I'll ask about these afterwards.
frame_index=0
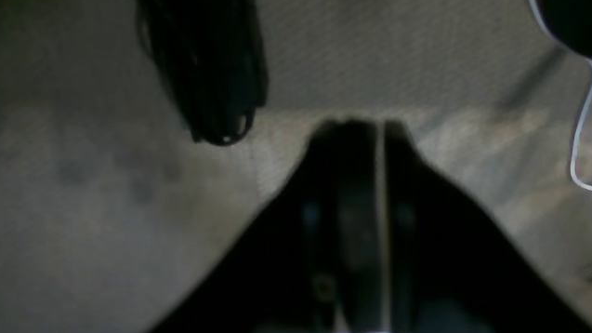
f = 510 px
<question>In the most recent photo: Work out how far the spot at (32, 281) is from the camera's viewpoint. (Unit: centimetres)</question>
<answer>97.4 cm</answer>
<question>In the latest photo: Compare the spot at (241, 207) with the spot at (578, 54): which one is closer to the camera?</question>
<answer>the spot at (578, 54)</answer>
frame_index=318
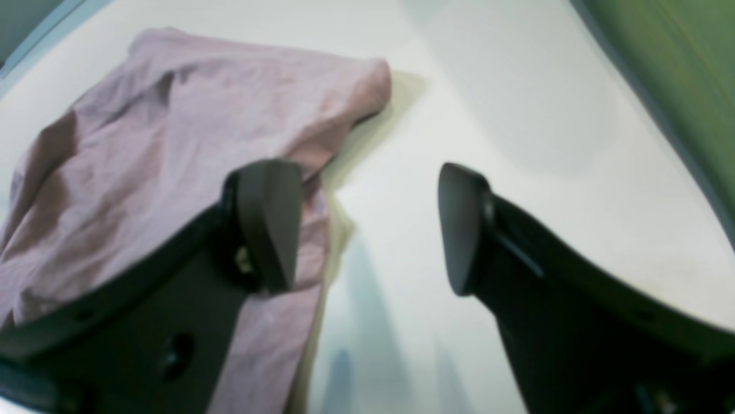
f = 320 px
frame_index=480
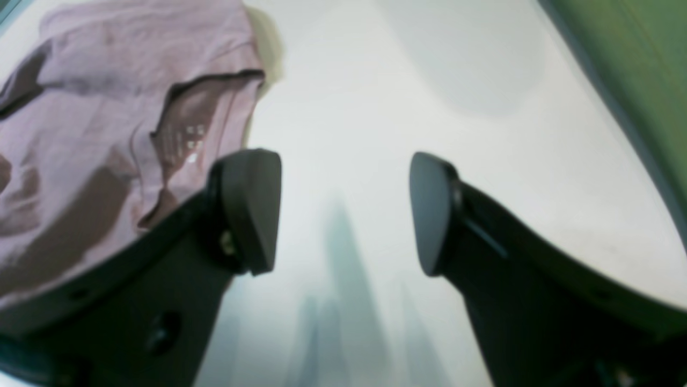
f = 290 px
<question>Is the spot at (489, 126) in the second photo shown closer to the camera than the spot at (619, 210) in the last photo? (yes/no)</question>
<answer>no</answer>
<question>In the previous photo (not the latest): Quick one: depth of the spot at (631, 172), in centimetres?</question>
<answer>17.7 cm</answer>
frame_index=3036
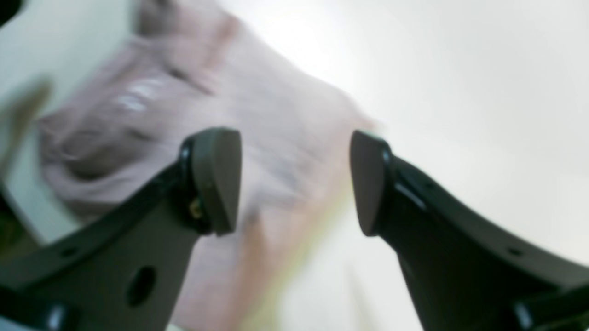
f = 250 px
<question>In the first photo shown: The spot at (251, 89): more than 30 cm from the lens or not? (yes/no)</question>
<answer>yes</answer>
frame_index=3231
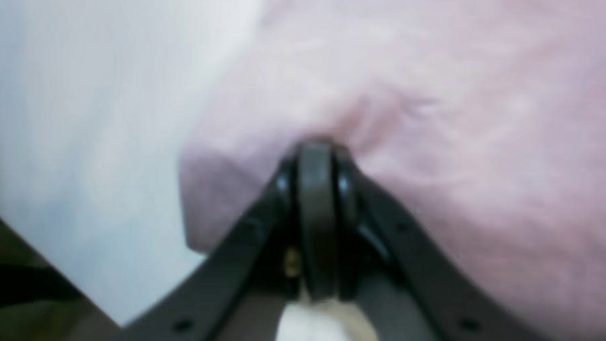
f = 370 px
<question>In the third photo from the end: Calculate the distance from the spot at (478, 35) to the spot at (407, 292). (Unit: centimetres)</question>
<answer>17.5 cm</answer>
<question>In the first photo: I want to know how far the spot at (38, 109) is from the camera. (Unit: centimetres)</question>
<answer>71.6 cm</answer>
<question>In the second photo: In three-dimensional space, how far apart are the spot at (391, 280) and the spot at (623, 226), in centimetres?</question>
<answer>13.2 cm</answer>
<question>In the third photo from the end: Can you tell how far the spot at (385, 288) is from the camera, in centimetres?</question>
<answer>17.5 cm</answer>
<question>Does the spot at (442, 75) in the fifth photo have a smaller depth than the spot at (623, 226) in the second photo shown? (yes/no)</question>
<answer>yes</answer>
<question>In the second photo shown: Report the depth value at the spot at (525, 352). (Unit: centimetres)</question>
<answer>7.3 cm</answer>
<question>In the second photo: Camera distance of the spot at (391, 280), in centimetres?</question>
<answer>19.6 cm</answer>
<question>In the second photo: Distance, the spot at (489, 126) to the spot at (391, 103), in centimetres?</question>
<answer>7.1 cm</answer>
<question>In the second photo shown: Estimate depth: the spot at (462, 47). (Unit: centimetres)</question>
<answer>22.8 cm</answer>
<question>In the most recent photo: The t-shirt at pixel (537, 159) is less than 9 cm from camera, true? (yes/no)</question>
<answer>no</answer>
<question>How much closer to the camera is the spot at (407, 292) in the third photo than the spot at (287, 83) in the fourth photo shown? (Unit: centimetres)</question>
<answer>4.2 cm</answer>
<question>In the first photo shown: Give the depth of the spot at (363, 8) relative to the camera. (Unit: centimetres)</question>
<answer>59.8 cm</answer>
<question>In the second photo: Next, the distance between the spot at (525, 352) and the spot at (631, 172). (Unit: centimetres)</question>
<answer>16.3 cm</answer>
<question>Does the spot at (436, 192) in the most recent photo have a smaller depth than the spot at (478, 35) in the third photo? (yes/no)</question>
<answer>yes</answer>
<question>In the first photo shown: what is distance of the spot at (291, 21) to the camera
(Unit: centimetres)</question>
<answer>61.4 cm</answer>
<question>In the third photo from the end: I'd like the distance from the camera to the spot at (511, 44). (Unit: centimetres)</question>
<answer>19.0 cm</answer>
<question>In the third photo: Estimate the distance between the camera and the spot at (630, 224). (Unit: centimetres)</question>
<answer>15.5 cm</answer>
